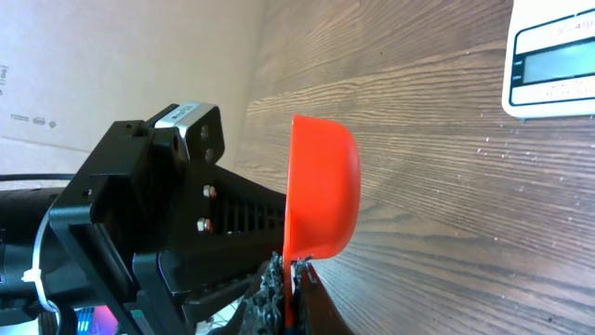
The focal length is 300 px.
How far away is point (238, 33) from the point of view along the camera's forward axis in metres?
0.824

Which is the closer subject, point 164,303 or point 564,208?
point 164,303

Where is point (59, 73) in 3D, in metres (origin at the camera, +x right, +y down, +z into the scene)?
(-0.517, -0.203, 0.658)

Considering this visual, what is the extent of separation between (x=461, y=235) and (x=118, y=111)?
29.75 inches

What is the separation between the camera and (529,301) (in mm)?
206

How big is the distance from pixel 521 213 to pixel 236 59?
77.1cm

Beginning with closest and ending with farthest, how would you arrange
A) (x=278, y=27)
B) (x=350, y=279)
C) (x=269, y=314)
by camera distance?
(x=269, y=314)
(x=350, y=279)
(x=278, y=27)

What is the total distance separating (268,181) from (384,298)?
14.78 inches

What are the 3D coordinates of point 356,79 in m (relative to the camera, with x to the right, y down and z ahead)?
(0.087, -0.122, 0.426)

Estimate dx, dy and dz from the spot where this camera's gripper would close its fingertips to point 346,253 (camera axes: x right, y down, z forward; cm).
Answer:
(6.6, 7.6, 28.9)

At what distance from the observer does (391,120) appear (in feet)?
1.156

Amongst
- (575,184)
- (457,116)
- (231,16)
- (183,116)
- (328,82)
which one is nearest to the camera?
(183,116)

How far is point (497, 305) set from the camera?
22.2cm

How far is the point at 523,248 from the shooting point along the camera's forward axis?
0.214 meters

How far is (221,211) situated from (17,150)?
2.489ft

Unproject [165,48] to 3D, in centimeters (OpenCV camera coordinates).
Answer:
(-32.3, -29.2, 74.8)

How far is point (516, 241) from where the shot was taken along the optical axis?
0.219m

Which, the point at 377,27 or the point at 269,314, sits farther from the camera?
the point at 377,27

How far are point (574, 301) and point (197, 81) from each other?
80.8 cm

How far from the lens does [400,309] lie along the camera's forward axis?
0.974ft

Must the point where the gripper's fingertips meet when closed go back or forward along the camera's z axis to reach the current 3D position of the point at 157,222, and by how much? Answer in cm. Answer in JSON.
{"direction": "forward", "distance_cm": 3.0}

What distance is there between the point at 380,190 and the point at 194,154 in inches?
9.42

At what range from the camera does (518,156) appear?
0.227m

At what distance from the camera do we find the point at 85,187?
0.101 meters

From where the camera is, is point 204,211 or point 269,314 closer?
point 269,314

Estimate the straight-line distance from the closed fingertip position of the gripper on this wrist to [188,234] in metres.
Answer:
0.050

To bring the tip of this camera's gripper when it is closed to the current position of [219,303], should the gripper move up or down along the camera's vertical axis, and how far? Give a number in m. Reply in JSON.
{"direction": "down", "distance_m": 0.027}
